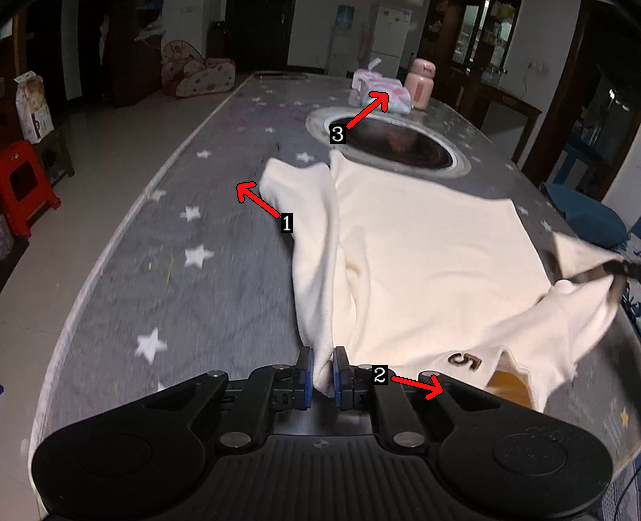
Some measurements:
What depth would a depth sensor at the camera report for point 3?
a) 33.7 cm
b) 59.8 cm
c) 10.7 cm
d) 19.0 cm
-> b
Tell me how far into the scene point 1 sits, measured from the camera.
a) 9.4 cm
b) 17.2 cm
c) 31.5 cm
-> c
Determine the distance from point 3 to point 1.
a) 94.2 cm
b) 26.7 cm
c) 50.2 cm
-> c
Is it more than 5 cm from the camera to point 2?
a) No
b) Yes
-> b
